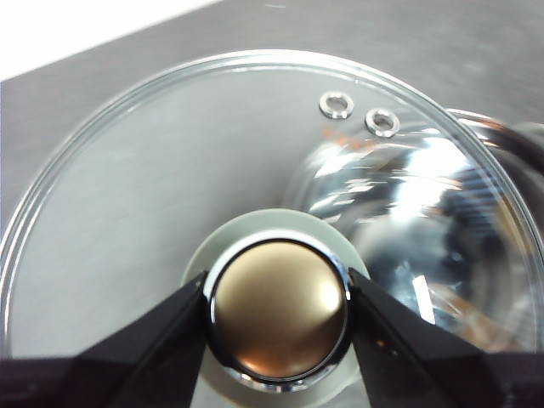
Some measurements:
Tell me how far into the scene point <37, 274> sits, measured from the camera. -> About 46.1cm.
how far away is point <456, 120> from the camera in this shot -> About 18.5cm.
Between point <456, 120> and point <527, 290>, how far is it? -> About 8.4cm.
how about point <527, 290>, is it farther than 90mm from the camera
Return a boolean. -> True
